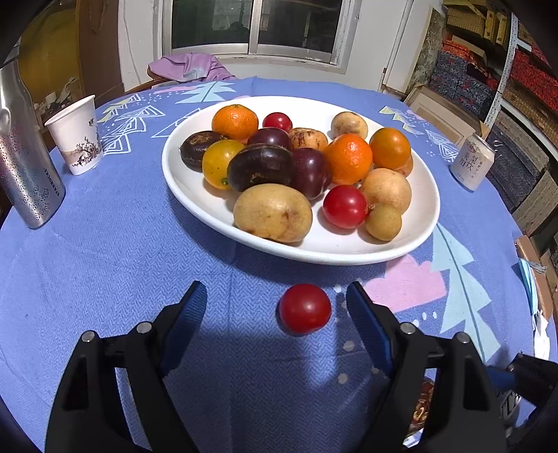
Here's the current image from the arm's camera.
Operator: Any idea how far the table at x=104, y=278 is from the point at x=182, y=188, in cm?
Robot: 8.6 cm
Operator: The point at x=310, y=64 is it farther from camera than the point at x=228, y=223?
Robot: yes
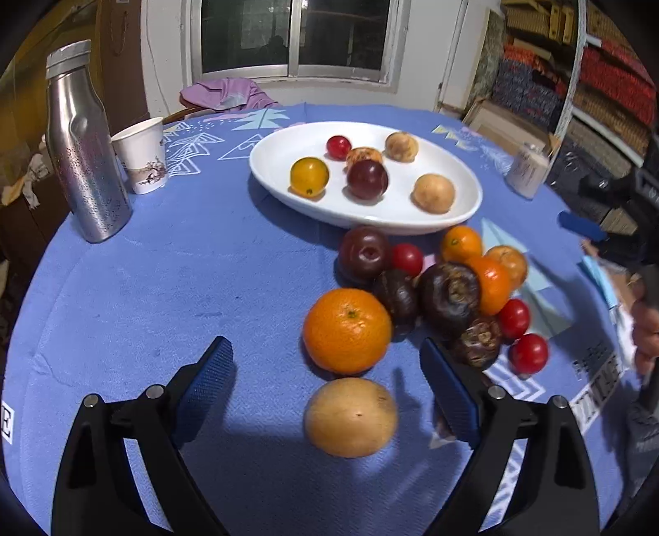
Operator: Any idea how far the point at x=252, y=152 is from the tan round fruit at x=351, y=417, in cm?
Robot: 25.3 cm
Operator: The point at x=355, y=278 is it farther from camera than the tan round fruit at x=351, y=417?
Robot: yes
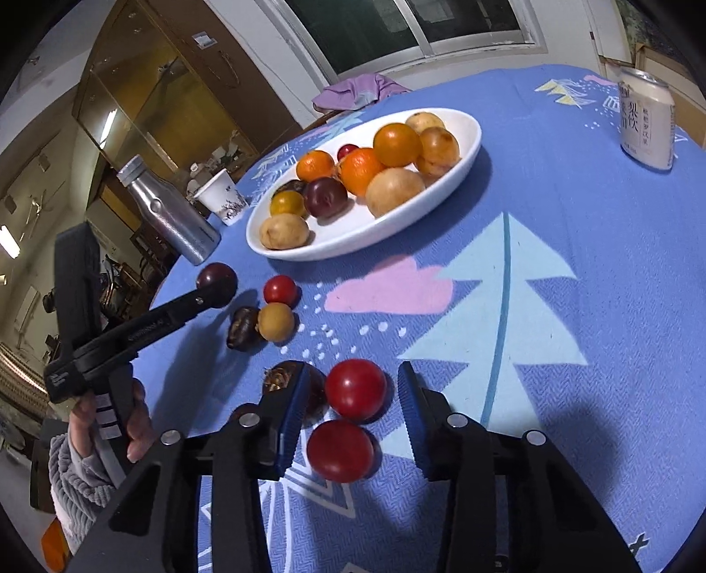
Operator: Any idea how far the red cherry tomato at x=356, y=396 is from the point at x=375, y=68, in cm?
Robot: 154.7 cm
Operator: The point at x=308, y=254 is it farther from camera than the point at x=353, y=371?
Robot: yes
